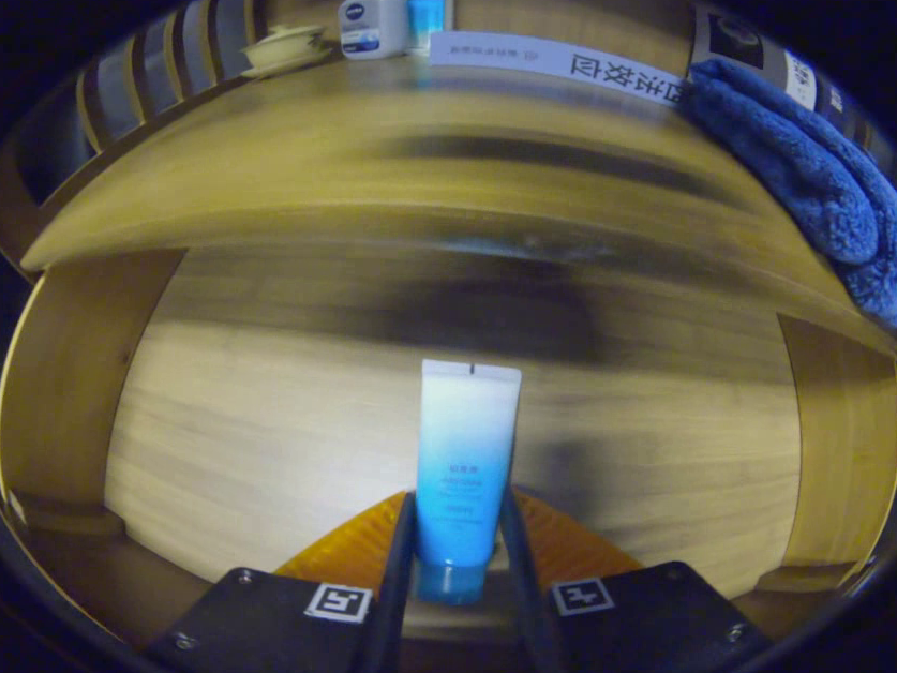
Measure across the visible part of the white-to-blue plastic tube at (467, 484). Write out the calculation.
Physical size ~ 3.3 cm
Endpoints: (416, 480), (504, 488)
Size in pixels = sqrt((504 - 416)**2 + (488 - 480)**2) = 88 px
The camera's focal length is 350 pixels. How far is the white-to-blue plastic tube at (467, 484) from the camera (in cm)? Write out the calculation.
Distance = focal length * physical size / size in pixels = 350 * 3.3 / 88 = 13.1 cm
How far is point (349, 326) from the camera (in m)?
0.19
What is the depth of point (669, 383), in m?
0.17
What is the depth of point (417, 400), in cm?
17.2
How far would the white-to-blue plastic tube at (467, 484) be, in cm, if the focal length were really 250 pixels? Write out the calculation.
Distance = focal length * physical size / size in pixels = 250 * 3.3 / 88 = 9.4 cm
